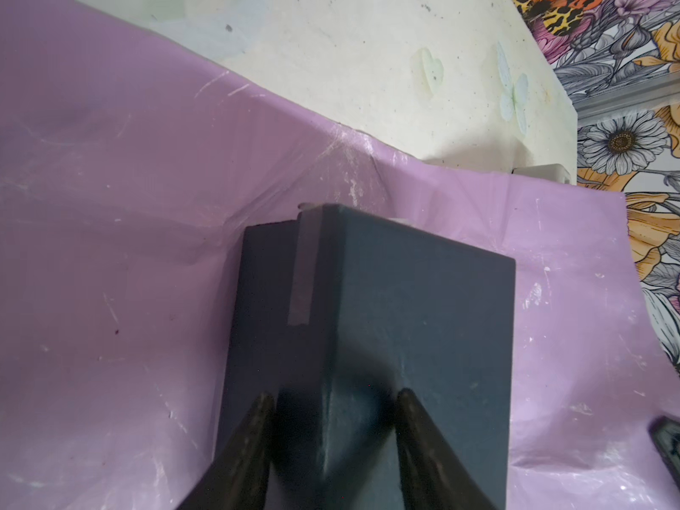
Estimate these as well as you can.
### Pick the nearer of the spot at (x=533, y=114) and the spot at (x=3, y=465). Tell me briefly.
The spot at (x=3, y=465), by the look of it.

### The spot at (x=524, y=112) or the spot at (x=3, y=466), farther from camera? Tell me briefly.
The spot at (x=524, y=112).

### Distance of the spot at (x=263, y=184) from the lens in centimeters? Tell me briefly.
Estimated at 14.5 centimeters.

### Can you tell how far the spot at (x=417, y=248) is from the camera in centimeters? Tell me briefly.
The depth is 10.3 centimeters.

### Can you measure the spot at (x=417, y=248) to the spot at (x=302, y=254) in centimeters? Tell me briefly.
roughly 4.1 centimeters

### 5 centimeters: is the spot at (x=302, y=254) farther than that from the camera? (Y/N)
Y.

